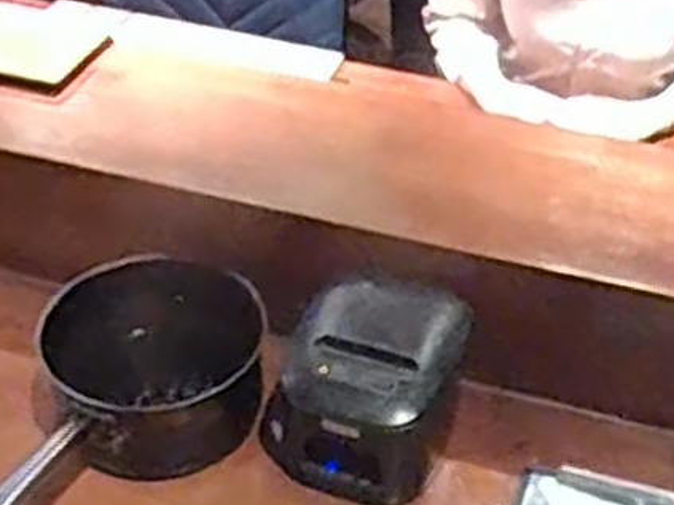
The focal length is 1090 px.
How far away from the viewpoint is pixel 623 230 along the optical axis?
0.97 metres

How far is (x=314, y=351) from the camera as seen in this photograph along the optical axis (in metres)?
0.88

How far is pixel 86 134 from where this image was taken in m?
1.13

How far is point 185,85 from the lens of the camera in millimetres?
1176

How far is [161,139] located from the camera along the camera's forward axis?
1166 mm

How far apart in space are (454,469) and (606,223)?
0.26 m

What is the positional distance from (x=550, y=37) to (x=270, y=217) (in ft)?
2.18

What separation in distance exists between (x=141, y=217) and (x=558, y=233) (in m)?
0.40

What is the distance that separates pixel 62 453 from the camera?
2.855 ft

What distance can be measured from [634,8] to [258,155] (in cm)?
57.3

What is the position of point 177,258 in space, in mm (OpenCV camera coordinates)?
(-143, 6, 1005)

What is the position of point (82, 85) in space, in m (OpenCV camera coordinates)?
(-0.253, -0.167, 1.121)

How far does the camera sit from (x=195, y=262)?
1.00 m

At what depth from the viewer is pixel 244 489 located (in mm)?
902

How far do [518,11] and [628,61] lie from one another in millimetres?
168

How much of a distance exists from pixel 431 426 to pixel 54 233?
1.410 feet

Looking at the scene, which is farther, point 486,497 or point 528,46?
point 528,46

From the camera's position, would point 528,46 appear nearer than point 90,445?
No

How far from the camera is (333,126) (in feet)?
3.97

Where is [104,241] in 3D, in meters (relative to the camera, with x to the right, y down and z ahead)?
(-0.224, -0.011, 1.085)
